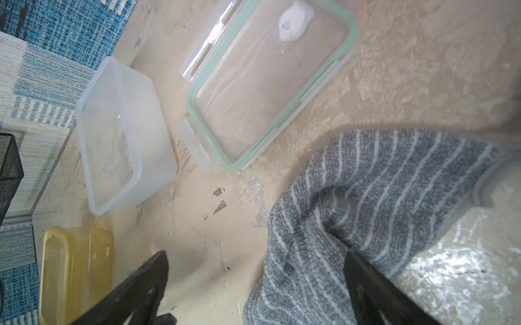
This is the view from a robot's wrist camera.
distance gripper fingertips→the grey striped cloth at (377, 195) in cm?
11.4 cm
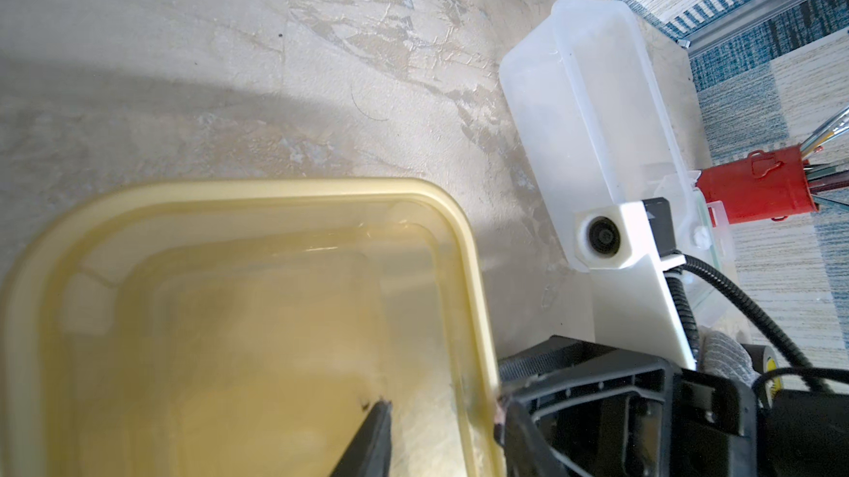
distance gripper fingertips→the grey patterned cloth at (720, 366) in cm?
12.5 cm
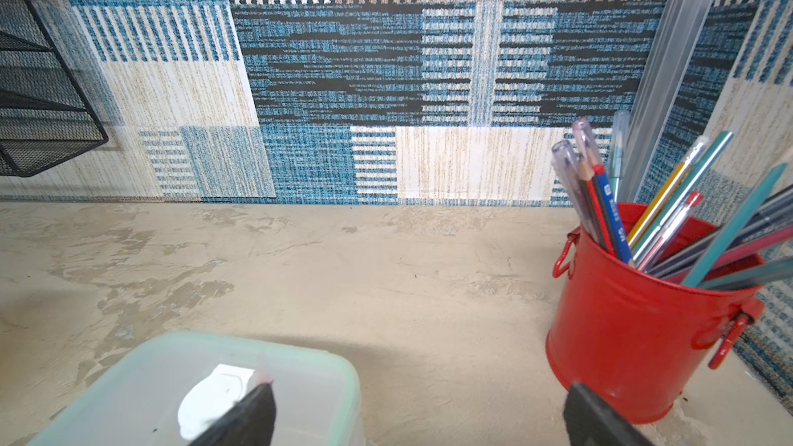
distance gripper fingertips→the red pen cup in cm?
15.1 cm
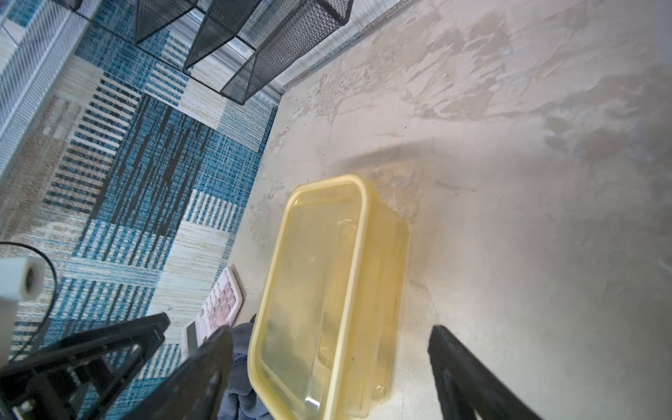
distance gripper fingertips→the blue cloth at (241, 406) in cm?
23.5 cm
